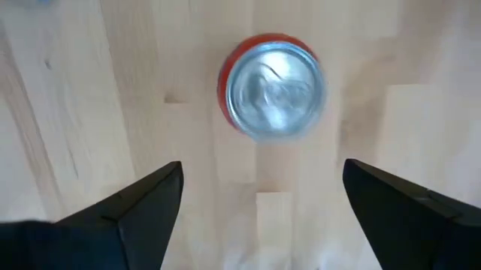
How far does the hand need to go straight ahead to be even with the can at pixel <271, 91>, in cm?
About 4.1 centimetres.
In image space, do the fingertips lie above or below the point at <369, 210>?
Above.
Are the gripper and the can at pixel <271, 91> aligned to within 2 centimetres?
Nope.
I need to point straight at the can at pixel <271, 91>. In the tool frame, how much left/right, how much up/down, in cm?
Right 0.7 centimetres and up 3.0 centimetres.
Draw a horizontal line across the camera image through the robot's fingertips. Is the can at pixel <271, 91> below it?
Nope.
